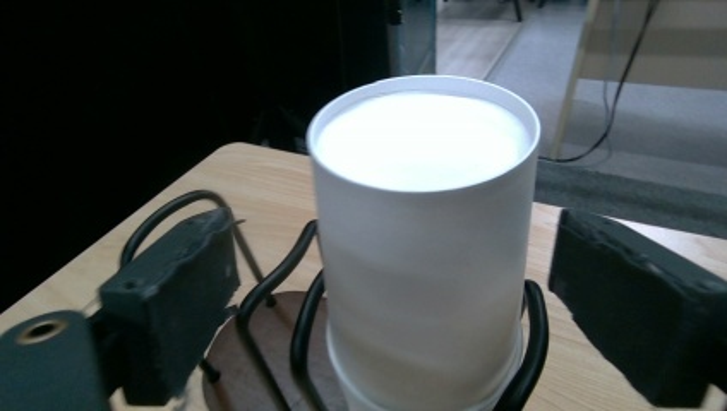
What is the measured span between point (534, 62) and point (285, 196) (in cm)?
224.5

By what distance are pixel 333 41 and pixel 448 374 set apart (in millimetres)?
1254

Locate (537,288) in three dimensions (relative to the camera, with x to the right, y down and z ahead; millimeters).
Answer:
(67, 32, 141)

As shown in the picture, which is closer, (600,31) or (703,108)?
(600,31)

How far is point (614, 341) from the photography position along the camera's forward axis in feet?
0.237

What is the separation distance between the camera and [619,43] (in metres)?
1.113

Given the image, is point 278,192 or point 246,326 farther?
point 278,192

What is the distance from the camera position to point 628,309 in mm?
69

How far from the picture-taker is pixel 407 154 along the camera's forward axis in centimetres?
9.2

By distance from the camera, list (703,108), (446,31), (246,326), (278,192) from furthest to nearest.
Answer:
(446,31)
(703,108)
(278,192)
(246,326)

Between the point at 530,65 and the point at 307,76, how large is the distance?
4.817 ft

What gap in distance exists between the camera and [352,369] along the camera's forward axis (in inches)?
4.86

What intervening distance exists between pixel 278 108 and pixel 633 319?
1.473 m

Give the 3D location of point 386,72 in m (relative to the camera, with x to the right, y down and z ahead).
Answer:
(0.093, -0.503, 1.413)

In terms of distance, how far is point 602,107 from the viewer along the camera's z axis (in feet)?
5.606

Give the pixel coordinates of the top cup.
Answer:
(424,223)

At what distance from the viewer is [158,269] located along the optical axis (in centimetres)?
6.5

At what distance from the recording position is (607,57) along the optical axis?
3.789 feet
